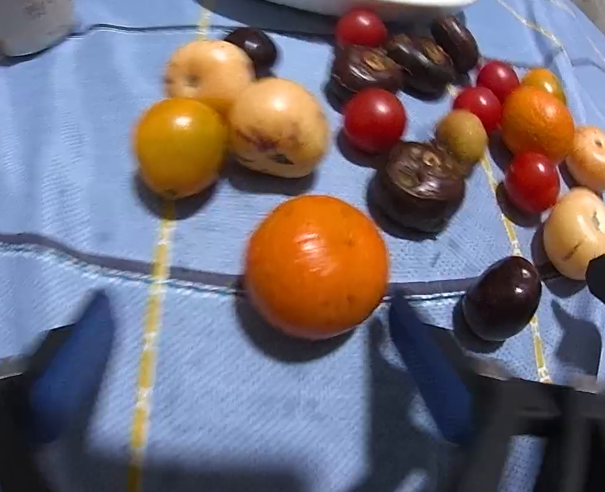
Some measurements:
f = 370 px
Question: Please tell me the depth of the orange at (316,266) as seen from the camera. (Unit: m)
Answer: 0.10 meters.

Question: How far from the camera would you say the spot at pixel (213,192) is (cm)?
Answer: 15 centimeters.

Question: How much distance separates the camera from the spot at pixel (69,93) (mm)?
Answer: 161 millimeters.

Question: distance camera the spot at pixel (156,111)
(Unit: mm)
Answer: 119 millimeters.

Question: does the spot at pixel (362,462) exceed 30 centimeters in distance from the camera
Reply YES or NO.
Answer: NO.

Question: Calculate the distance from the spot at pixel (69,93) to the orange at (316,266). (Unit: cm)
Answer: 17 centimeters.

